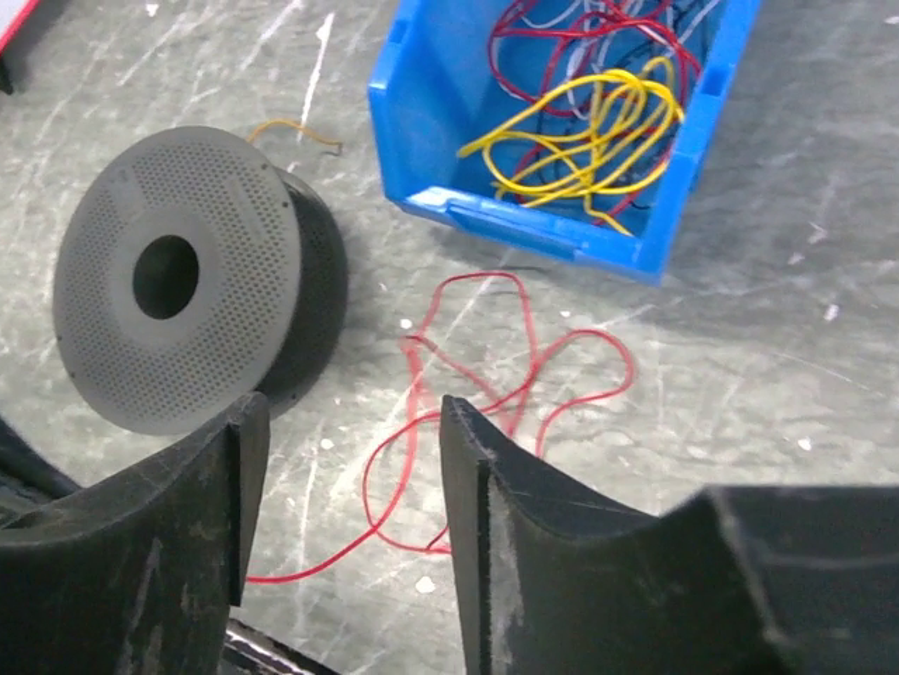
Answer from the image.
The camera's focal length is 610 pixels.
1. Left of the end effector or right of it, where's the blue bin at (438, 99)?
Right
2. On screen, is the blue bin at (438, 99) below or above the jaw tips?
Above
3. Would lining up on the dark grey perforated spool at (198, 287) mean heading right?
No
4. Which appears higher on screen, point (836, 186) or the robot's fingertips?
Point (836, 186)
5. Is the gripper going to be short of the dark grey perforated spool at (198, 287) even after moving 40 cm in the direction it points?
No
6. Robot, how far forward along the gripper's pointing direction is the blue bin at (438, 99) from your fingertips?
23.4 cm
